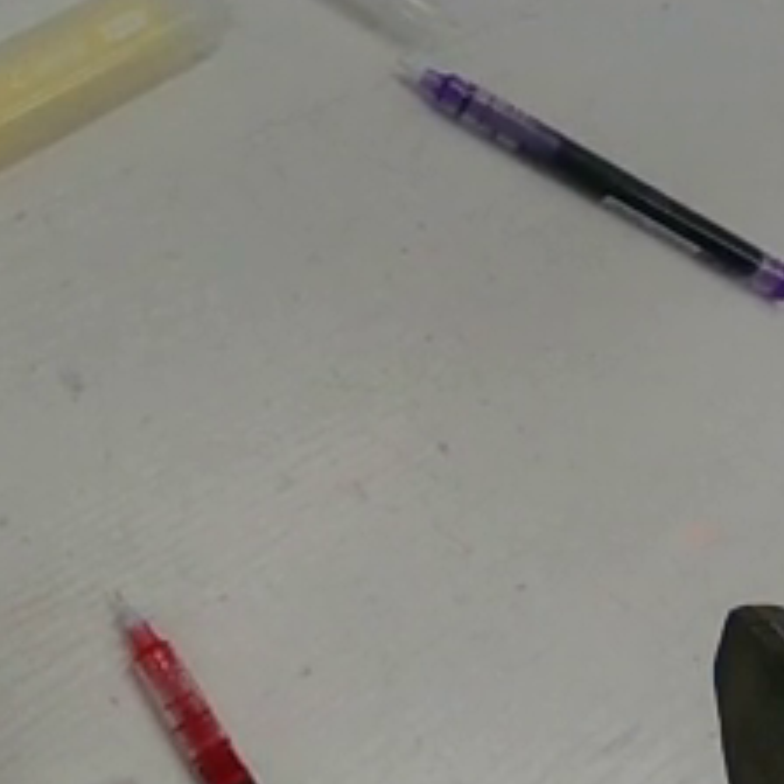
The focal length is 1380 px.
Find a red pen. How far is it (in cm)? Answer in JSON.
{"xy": [183, 712], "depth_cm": 29.5}
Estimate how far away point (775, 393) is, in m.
0.369
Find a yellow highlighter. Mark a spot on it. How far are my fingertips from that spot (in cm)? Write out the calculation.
Where the fingertips would meet: pixel (337, 633), depth ≈ 14.9 cm
Yellow highlighter: pixel (68, 71), depth ≈ 32.2 cm
Forward = object depth − fingertip depth = 32.2 − 14.9 = 17.3 cm
Right of the fingertips ≈ -6.9 cm
Down from the fingertips ≈ -11.2 cm
Straight-line distance = √(forward² + right² + down²) = √(17.3² + (-6.9)² + (-11.2)²) = 21.7 cm
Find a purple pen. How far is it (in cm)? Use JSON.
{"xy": [463, 99], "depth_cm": 35.8}
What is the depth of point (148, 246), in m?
0.326
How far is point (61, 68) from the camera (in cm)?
32.2
